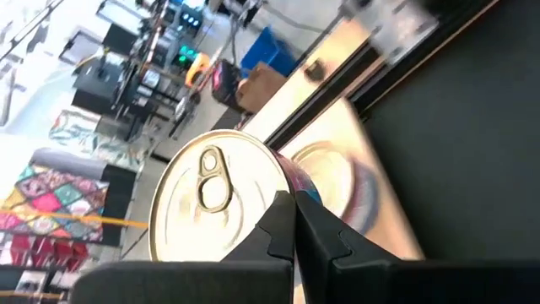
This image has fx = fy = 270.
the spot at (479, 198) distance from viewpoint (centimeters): 20.3
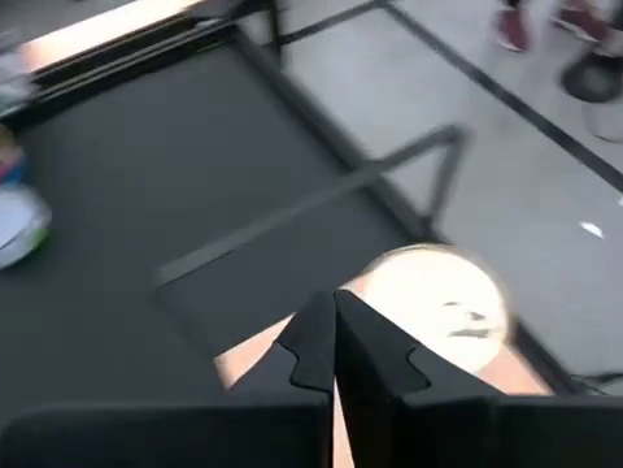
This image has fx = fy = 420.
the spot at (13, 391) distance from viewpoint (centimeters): 35.5
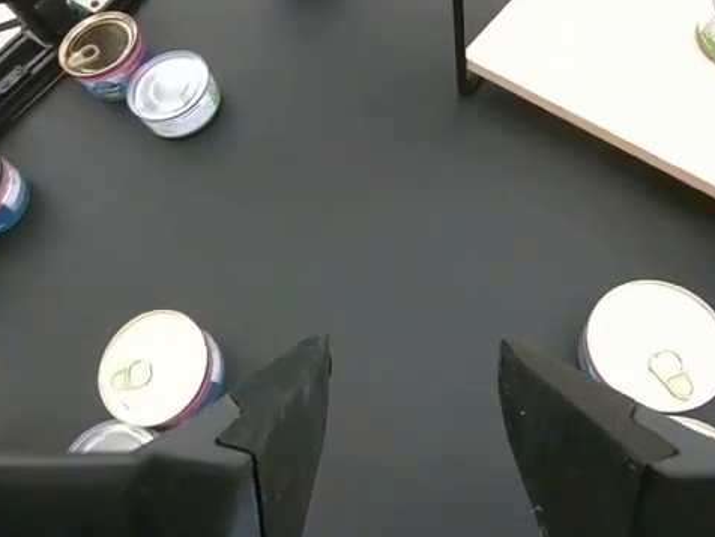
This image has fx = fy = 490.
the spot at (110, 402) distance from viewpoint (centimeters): 36.2
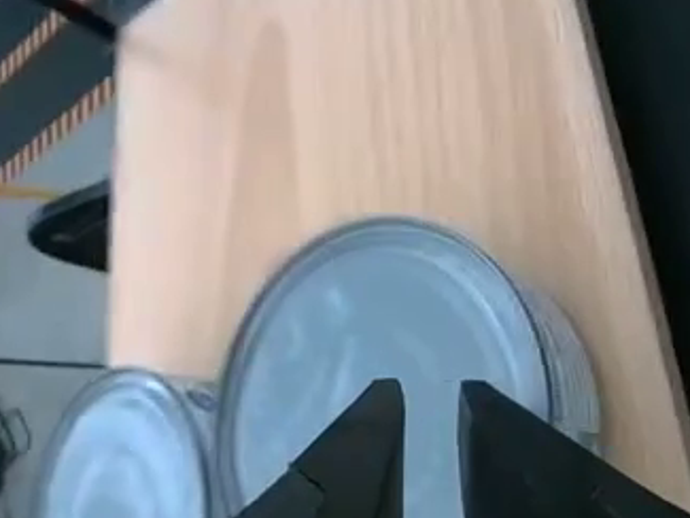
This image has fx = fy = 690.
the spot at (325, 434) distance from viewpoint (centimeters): 8.1
